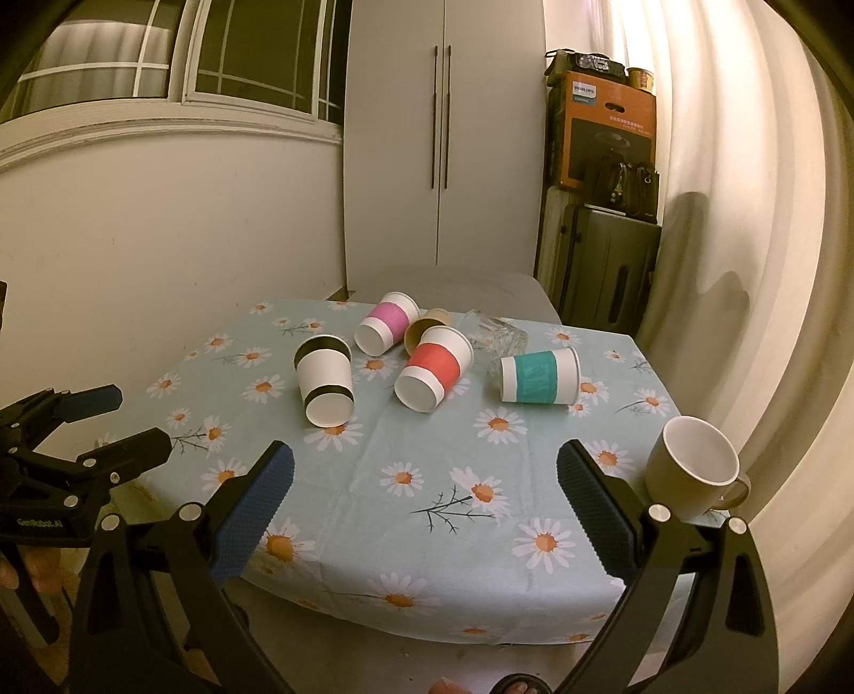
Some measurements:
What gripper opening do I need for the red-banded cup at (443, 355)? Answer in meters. Close to 0.06 meters.
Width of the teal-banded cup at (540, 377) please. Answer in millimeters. roughly 59 millimeters
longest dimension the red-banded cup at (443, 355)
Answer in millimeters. Roughly 110 millimeters at its longest.
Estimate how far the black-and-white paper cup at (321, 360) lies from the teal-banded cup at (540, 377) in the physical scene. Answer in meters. Close to 0.25 meters.
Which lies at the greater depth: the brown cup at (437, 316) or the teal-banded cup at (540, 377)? The brown cup is further.
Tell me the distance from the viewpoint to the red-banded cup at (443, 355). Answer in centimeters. Close to 38 centimeters.
